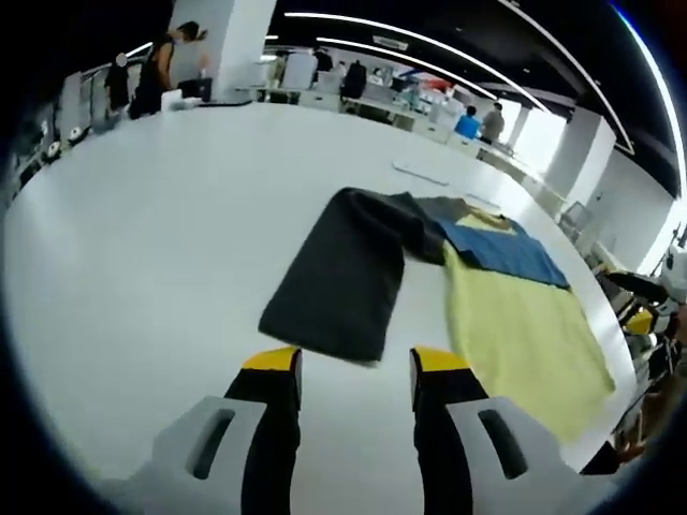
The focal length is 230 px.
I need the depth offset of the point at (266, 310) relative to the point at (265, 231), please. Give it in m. Approximately -0.062 m.
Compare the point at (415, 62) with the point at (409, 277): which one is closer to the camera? The point at (409, 277), it seems.
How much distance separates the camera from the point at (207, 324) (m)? About 0.130 m from the camera.
